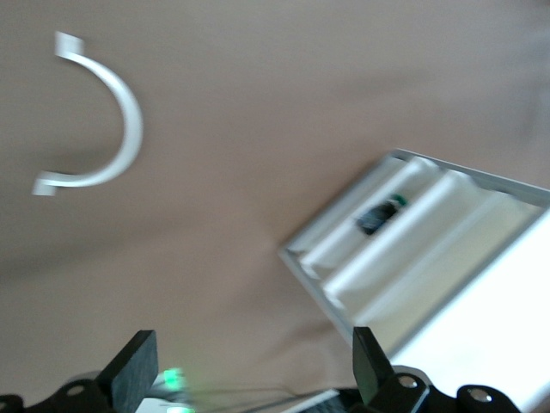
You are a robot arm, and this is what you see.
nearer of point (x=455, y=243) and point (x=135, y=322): point (x=455, y=243)
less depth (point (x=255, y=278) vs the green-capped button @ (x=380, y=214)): the green-capped button @ (x=380, y=214)
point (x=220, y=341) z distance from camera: 64 cm
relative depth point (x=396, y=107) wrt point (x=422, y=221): 11 cm
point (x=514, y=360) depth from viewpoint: 44 cm
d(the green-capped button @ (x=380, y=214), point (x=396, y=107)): 20 cm
